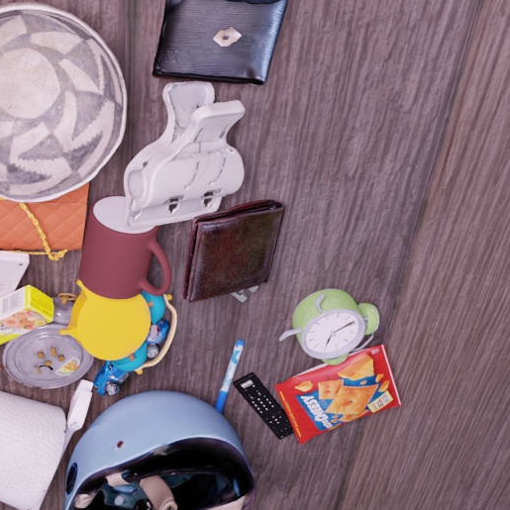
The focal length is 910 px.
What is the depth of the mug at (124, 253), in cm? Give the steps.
Opposite edges: (123, 196), (123, 298)
Physical size across the view ≈ 10.7 cm
Size in the image = 298 − 196 = 102 px
Distance from the camera = focal length × physical size ÷ size in the image = 910 × 10.7 ÷ 102 = 95.5 cm
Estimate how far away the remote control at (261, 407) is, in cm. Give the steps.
Opposite edges: (242, 376), (291, 435)
Physical size across the view ≈ 10.1 cm
Size in the image = √((291 − 242)² + (435 − 376)²) = 77 px
Distance from the camera = focal length × physical size ÷ size in the image = 910 × 10.1 ÷ 77 = 119.4 cm
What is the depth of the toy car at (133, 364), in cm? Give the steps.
Opposite edges: (97, 392), (169, 322)
Physical size across the view ≈ 11.9 cm
Size in the image = √((169 − 97)² + (392 − 322)²) = 100 px
Distance from the camera = focal length × physical size ÷ size in the image = 910 × 11.9 ÷ 100 = 108.3 cm
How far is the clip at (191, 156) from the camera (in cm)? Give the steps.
Opposite edges: (184, 81), (184, 221)
Physical size across the view ≈ 13.5 cm
Size in the image = 221 − 81 = 140 px
Distance from the camera = focal length × physical size ÷ size in the image = 910 × 13.5 ÷ 140 = 87.8 cm
